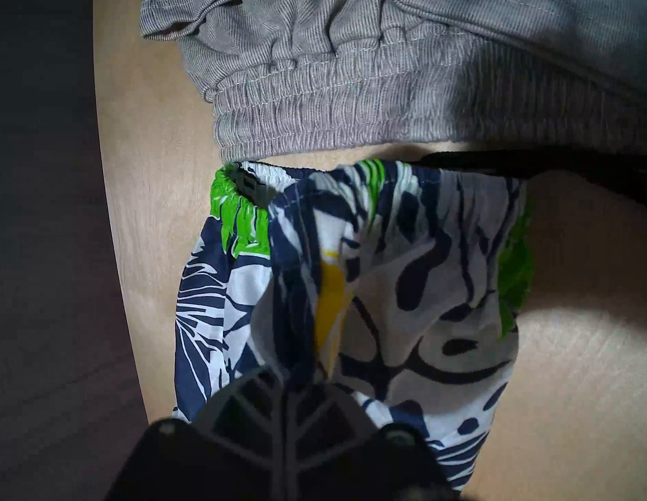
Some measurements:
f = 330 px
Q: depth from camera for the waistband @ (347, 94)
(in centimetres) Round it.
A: About 15 centimeters.
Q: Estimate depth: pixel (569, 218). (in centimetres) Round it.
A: 14 centimeters, roughly.
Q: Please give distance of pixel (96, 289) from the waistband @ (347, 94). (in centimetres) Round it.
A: Best guess: 87 centimeters.
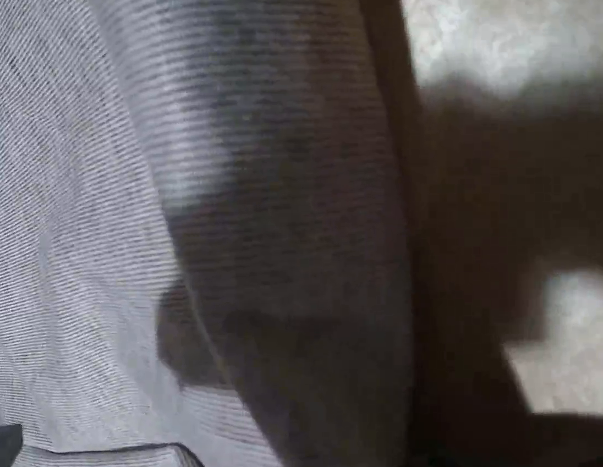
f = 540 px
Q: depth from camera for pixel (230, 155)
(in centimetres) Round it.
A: About 8 centimeters.
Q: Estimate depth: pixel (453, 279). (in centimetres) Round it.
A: 10 centimeters, roughly.
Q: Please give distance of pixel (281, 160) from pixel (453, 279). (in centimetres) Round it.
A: Best guess: 4 centimeters.
